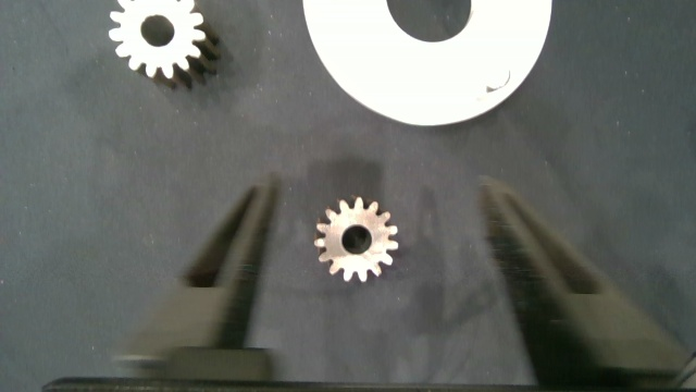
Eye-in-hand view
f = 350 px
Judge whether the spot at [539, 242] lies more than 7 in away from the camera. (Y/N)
N.

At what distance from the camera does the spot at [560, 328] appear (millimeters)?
76 mm.

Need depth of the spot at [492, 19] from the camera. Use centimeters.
19.3 cm.

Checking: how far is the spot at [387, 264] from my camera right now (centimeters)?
20.5 cm.

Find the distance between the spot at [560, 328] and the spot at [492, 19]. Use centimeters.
17.5 cm.

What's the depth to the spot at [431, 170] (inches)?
8.0 in.

